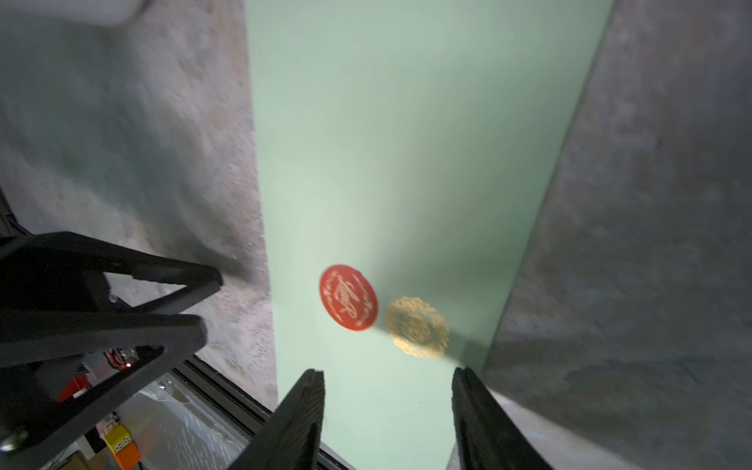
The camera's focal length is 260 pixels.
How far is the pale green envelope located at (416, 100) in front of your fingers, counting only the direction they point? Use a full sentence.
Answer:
Along the gripper's pointing direction, the pale green envelope located at (416, 100) lies ahead of the fingertips by 2.5 centimeters.
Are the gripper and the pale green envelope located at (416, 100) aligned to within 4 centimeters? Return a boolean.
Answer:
false
